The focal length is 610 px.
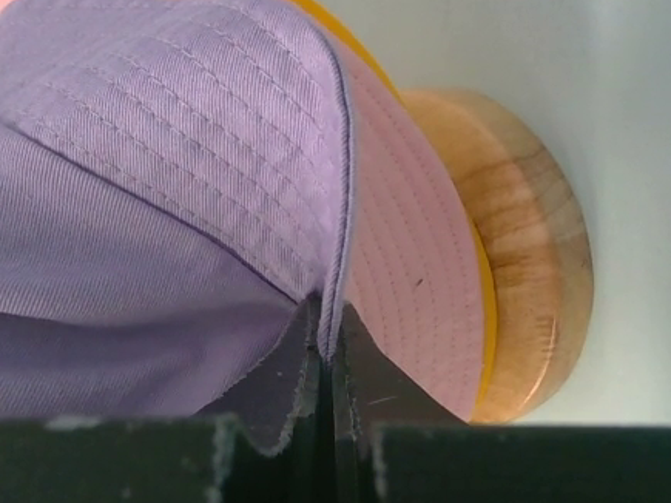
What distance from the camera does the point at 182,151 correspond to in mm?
144

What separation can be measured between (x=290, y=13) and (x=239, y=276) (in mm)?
64

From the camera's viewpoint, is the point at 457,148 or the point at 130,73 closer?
the point at 130,73

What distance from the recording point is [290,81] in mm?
141

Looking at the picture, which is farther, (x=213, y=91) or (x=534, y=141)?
(x=534, y=141)

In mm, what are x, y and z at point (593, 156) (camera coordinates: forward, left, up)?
(208, -89, 33)

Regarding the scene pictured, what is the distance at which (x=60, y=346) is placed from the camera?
0.463 feet

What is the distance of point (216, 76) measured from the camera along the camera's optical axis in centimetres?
14.4

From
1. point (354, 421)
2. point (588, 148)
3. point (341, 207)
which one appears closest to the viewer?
point (354, 421)

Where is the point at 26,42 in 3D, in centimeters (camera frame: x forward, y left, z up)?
(14.6, 7.6, 5.1)

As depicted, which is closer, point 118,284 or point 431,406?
point 431,406

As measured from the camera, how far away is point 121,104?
141 mm

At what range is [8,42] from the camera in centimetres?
14.6

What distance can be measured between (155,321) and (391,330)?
60 millimetres

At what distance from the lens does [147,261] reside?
14.3 centimetres

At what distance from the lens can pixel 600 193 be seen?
20.8cm

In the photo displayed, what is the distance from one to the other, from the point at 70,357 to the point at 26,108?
59 mm

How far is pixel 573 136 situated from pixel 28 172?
17.3 centimetres

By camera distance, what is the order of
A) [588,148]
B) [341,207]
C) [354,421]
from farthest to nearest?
[588,148]
[341,207]
[354,421]

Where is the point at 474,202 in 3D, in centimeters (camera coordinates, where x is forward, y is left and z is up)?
(22.4, -5.1, 1.8)

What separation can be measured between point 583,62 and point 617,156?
0.111ft

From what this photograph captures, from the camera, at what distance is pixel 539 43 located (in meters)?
0.21

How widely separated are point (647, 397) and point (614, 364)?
0.049 ft
